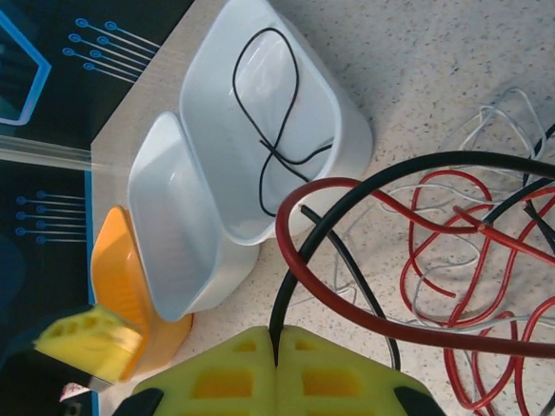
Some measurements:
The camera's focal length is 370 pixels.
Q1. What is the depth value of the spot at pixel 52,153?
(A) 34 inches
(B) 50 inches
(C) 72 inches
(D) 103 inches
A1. A

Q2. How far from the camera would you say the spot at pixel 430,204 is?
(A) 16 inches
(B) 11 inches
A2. B

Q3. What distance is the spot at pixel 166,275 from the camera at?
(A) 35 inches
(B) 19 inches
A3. B

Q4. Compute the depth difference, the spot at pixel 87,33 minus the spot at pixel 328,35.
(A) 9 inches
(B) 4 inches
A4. A

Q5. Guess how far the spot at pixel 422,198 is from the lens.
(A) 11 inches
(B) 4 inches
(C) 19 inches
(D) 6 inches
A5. A

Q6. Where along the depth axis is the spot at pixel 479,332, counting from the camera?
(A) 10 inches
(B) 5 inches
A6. A

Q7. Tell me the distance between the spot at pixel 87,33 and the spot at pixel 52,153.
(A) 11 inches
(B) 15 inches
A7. B

